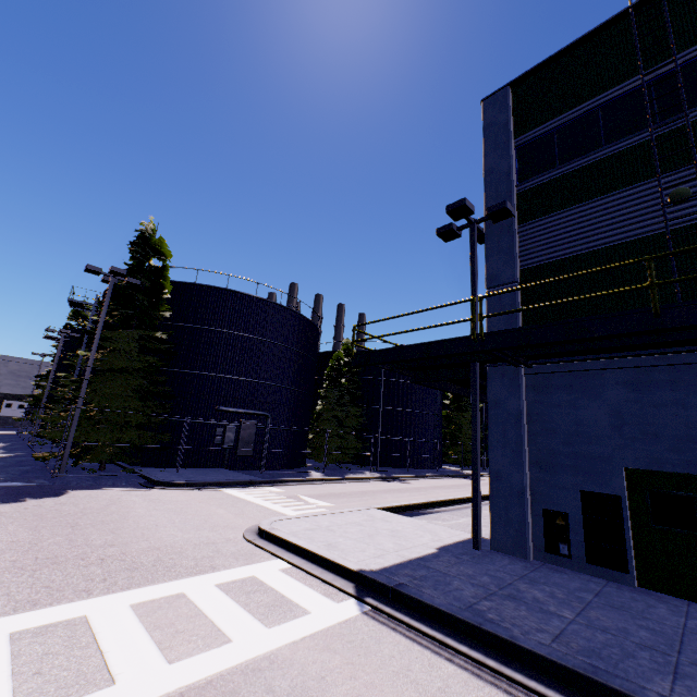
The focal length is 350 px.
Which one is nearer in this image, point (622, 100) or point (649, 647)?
point (649, 647)

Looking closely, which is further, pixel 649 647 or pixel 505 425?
pixel 505 425

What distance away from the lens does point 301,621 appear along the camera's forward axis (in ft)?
18.0

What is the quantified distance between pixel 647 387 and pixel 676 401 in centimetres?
56

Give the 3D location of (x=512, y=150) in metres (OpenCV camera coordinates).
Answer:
(5.43, -6.55, 11.55)

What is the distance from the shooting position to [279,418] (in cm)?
2588

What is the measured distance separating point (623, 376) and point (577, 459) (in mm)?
2246

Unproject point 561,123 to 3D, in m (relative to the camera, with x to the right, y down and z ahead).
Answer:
(6.55, -6.92, 10.73)

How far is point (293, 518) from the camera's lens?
10797mm

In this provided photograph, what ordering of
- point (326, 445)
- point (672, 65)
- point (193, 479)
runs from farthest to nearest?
point (326, 445) → point (193, 479) → point (672, 65)

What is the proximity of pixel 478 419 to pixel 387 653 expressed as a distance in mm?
6406

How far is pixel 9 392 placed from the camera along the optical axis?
180ft

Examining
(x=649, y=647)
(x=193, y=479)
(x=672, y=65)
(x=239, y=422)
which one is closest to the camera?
(x=649, y=647)

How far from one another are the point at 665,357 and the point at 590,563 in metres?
4.91

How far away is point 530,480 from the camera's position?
9094 millimetres

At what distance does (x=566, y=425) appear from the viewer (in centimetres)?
881

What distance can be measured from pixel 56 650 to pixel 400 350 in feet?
26.3

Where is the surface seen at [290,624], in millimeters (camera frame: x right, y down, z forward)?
(-895, 4239, 5352)

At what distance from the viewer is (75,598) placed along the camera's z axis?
5.61 m

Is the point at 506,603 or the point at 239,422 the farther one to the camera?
the point at 239,422

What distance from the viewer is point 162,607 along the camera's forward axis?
5.56m

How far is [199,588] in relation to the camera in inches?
248

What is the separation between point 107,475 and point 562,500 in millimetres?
18574
